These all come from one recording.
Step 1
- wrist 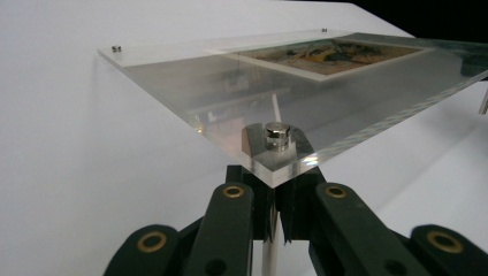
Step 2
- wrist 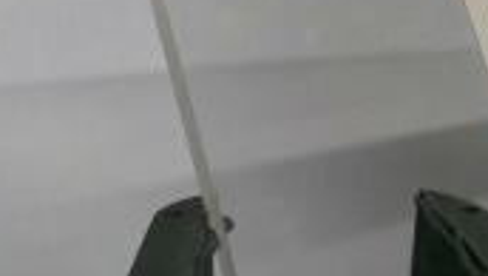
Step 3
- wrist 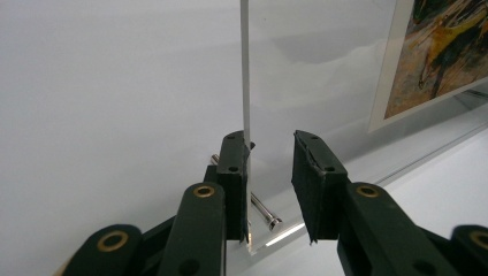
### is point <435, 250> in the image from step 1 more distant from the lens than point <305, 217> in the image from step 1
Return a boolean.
false

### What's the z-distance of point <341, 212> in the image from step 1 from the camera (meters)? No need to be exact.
0.06 metres

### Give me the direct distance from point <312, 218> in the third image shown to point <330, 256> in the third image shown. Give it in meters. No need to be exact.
0.08 metres

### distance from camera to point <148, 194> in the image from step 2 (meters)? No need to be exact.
0.21 metres

